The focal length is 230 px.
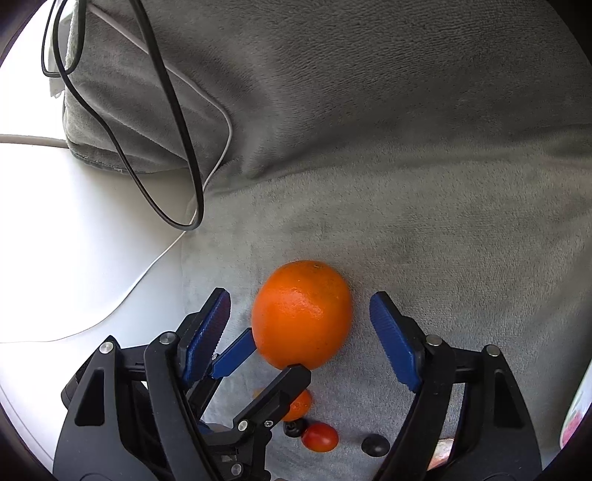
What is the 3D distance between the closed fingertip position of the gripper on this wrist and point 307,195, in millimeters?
68

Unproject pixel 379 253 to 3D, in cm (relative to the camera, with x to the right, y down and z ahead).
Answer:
(4.7, 1.1, 12.4)

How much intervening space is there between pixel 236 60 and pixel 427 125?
0.111m

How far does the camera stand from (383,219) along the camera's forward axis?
0.123m

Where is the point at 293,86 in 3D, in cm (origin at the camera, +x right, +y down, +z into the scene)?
(-0.2, -7.2, 9.5)

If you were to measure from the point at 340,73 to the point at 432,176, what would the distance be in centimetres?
7.3

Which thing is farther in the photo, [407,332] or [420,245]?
[420,245]

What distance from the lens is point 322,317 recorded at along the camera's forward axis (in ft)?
0.347

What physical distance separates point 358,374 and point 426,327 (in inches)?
2.21

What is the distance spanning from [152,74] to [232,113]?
64 mm

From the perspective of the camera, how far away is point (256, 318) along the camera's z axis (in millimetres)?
116

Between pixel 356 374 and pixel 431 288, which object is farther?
pixel 356 374

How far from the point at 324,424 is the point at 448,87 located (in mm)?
238

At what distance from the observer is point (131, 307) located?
0.731ft

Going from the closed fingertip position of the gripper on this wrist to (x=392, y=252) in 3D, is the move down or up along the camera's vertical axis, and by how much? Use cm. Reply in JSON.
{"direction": "up", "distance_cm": 2.6}

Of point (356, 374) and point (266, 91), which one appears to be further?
point (356, 374)

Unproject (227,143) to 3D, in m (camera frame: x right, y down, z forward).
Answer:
(-0.061, -0.078, 0.181)

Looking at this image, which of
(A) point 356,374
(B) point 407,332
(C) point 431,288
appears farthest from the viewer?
(A) point 356,374

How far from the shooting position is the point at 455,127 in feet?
0.332

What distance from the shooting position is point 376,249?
125 millimetres

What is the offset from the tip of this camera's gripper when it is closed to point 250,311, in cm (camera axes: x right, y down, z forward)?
(-4.2, 3.1, 5.8)

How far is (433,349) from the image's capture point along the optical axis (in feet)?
0.224

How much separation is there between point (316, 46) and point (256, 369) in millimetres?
234

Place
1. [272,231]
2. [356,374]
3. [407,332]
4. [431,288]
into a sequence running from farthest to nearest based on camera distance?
[272,231], [356,374], [431,288], [407,332]

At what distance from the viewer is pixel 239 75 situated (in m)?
0.093

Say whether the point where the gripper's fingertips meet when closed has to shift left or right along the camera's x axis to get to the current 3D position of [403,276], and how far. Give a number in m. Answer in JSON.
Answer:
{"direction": "right", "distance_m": 0.057}

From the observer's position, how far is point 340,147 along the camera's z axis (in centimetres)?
14.4
